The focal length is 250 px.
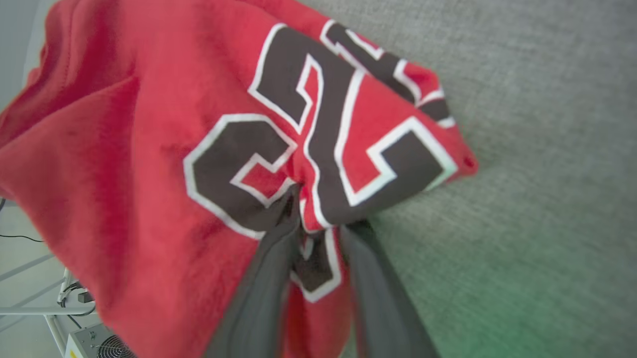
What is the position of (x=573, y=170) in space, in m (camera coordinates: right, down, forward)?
(0.070, -0.001, 0.063)

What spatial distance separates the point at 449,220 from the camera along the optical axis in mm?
76

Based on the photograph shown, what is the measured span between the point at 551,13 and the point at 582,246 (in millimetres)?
66

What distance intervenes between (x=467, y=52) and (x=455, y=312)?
0.08 m

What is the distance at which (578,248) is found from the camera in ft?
0.20

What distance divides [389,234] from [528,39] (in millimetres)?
72

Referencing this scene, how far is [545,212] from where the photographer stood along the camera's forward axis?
2.58 inches

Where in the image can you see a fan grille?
[116,349]

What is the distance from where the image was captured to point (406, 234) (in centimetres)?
8.2

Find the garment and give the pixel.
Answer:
(149, 148)

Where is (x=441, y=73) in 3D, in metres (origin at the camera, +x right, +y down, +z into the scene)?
(0.040, -0.033, 0.077)

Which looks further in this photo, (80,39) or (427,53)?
(80,39)

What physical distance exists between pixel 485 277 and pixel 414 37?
80 mm

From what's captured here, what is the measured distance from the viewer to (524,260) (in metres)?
0.07

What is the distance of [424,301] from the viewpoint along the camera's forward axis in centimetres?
8.0

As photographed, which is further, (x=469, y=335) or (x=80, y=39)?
(x=80, y=39)

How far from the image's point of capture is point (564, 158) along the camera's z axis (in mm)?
64

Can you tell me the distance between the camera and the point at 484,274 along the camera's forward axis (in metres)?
0.07
